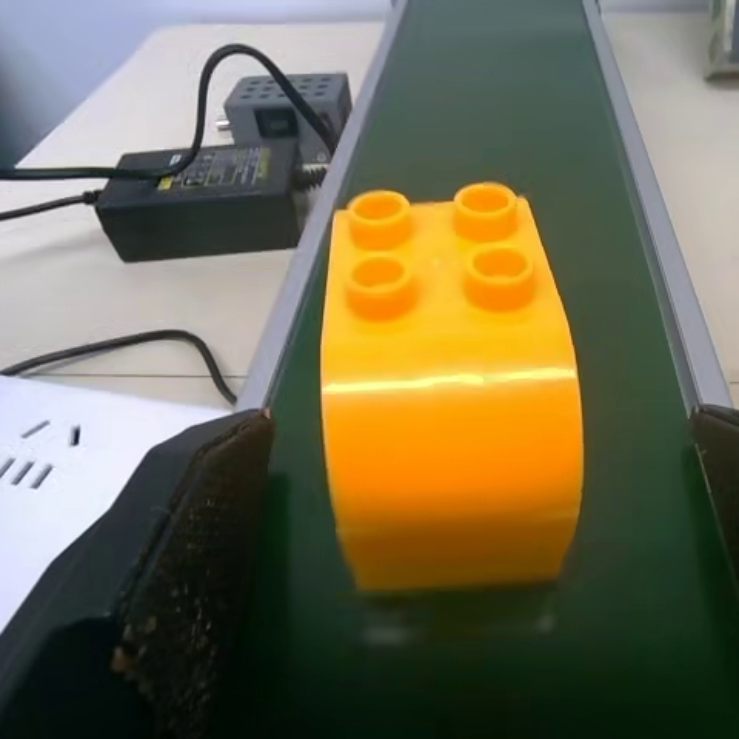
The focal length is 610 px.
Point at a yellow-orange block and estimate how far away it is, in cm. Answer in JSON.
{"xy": [453, 393], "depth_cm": 7.4}
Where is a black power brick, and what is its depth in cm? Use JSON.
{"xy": [202, 202], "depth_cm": 25.9}
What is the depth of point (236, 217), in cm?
26.4
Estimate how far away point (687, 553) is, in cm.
9.2
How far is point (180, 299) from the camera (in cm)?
25.6
